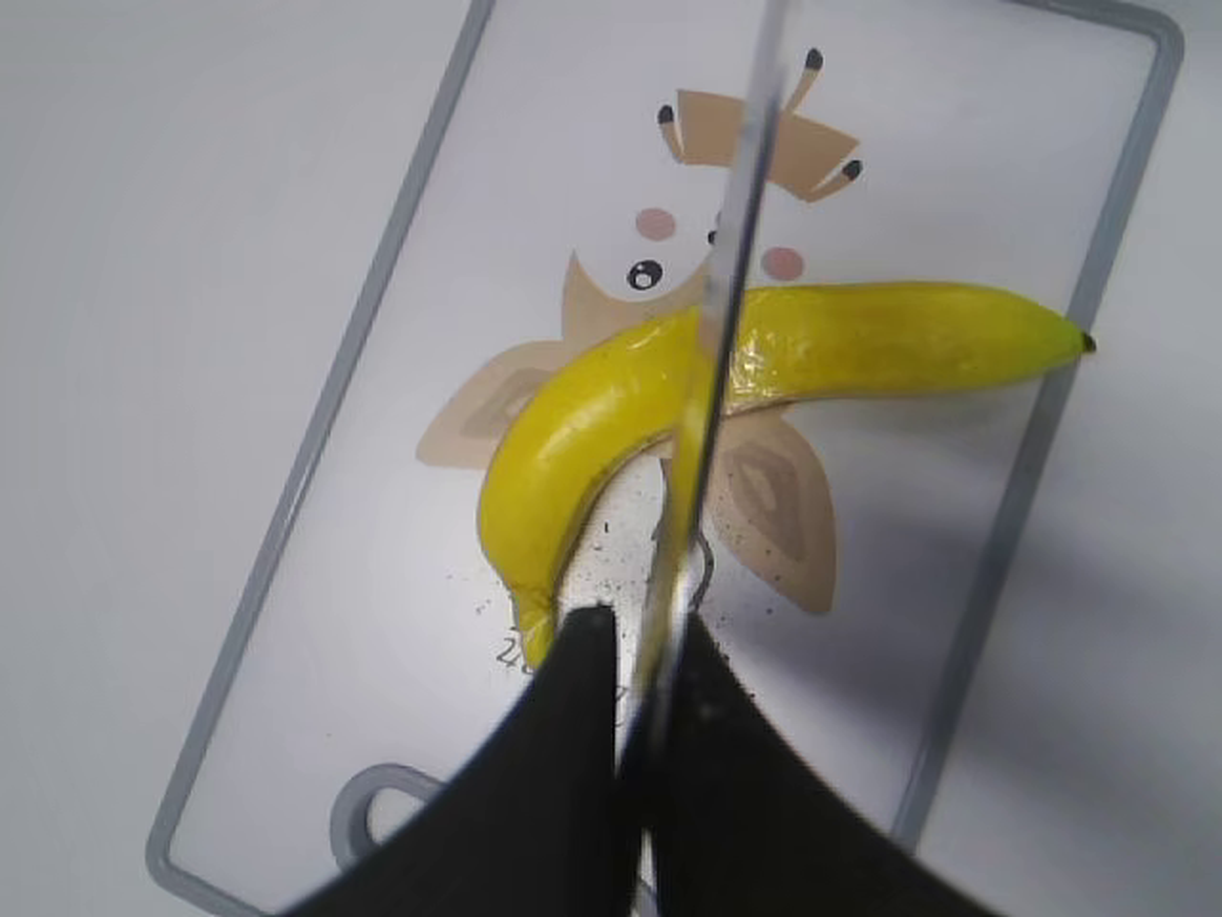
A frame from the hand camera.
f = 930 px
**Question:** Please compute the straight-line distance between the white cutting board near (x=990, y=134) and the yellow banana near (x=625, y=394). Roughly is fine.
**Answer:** 6 inches

